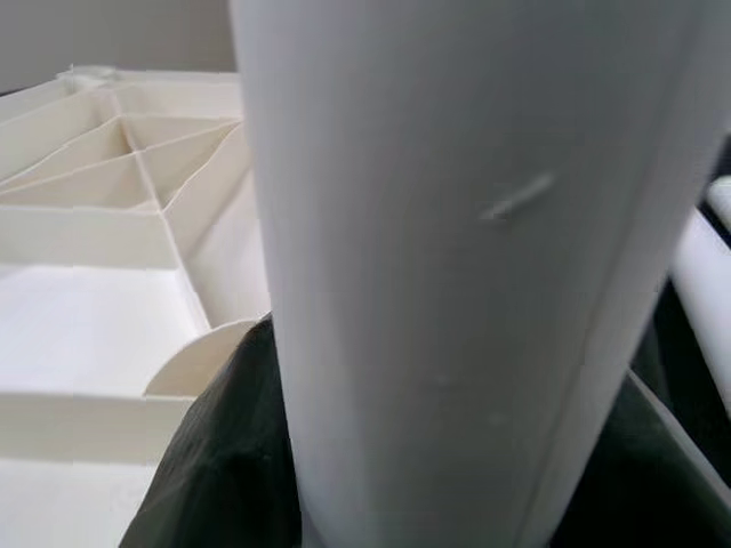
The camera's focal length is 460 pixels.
[request] Are the camera and the surface at 573,296 separated by more than 3cm?
[reply] yes
[request] What's the camera's distance to the surface at 32,169? No need to be exact.
[reply] 26cm
[request] How much greater is the camera distance to the surface at 111,283 than to the surface at 273,392? No need to be exact.
[reply] 15cm
[request] In the actual world, the surface at 273,392 is how far from the surface at 573,296? No need to be exact.
[reply] 4cm
[request] Distance of the surface at 55,284 from the lens? No need to be exact.
[reply] 21cm
[request] Find the depth of the surface at 274,388. No need to be exact.
[reply] 6cm
